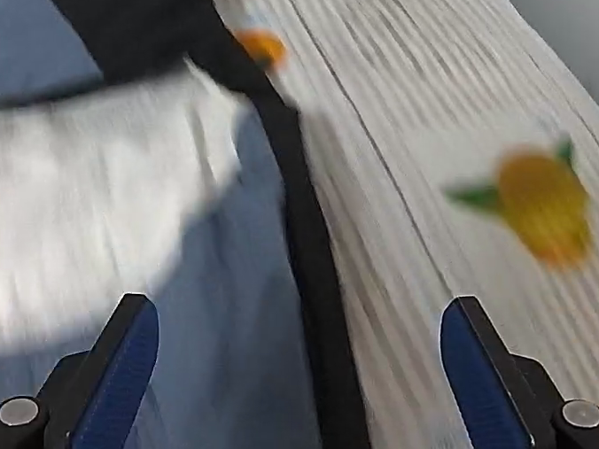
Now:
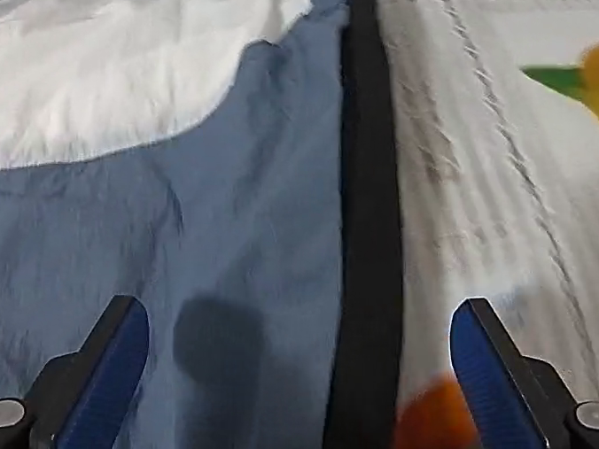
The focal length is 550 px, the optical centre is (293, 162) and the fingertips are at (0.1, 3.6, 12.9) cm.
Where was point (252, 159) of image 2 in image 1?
[218, 353]
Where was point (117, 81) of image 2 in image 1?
[57, 253]
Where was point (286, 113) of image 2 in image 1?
[240, 299]
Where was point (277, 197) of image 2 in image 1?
[251, 394]
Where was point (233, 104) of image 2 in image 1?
[185, 287]
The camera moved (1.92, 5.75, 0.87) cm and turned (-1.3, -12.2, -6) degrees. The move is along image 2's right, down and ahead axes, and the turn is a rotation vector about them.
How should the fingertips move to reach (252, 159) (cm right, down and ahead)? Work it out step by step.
Same point in image 1: (218, 353)
Lens distortion: small
Without the rotation = (218, 353) rotated by (1.3, 12.2, 6) degrees = (317, 335)
Parallax in y = 335 - 159 = 176 px
Pixels from centre = 335 - 162 = 173 px
Depth = (focal length * move down - pixels from centre * move ahead) / parallax = (550 * 5.75 - 173 * 0.87) / 176 = (3162.5 - 150.51) / 176 = 3011.99 / 176 = 17.1 cm
Right of the camera = (x - centre x) * depth / focal length = (252 - 293) * 17.1 / 550 = -1.3 cm
Down from the camera = (y - centre y) * depth / focal length = (159 - 162) * 17.1 / 550 = -0.1 cm
Offset = (right, down, depth) - fingertips = (-1.3, -0.1, 17.1) - (0.1, 3.6, 12.9) = (-1.4, -3.7, 4.2) cm
Would the fingertips close on that exact spot? no
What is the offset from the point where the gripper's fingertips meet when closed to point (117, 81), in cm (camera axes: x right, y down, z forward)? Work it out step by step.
Same point in image 1: (57, 253)
Lens distortion: noticeable, but triangulation still works here
Without the rotation = (57, 253) rotated by (1.3, 12.2, 6) degrees = (179, 217)
Parallax in y = 217 - 81 = 136 px
Pixels from centre = 217 - 162 = 55 px
Depth = (focal length * move down - pixels from centre * move ahead) / parallax = (550 * 5.75 - 55 * 0.87) / 136 = (3162.5 - 47.85) / 136 = 3114.65 / 136 = 22.9 cm
Right of the camera ≈ -7.7 cm
Down from the camera ≈ -3.5 cm
Offset = (right, down, depth) - fingertips = (-7.7, -3.5, 22.9) - (0.1, 3.6, 12.9) = (-7.8, -7.1, 10.0) cm
Would the fingertips close on that exact spot? no
